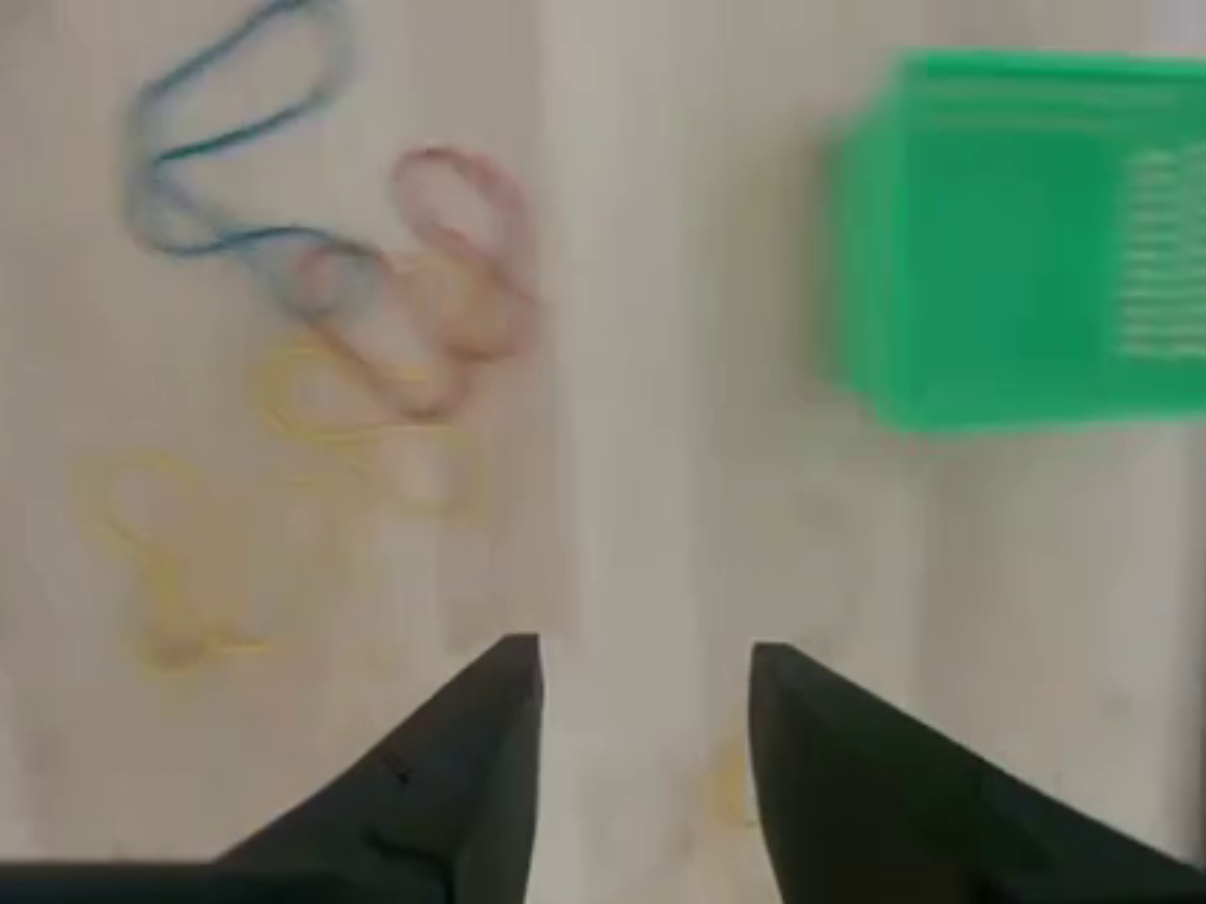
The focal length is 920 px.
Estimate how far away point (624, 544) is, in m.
0.33
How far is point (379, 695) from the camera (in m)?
0.32
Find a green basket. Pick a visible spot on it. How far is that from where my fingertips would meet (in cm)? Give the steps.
Where the fingertips would meet: pixel (656, 673), depth ≈ 10.9 cm
Green basket: pixel (1070, 194), depth ≈ 35.0 cm
Forward = object depth - fingertip depth = 35.0 - 10.9 = 24.1 cm
Right of the fingertips ≈ 18.2 cm
Down from the fingertips ≈ -14.2 cm
Distance = √(forward² + right² + down²) = √(24.1² + 18.2² + (-14.2)²) = 33.4 cm
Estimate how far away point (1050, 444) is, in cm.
37.0
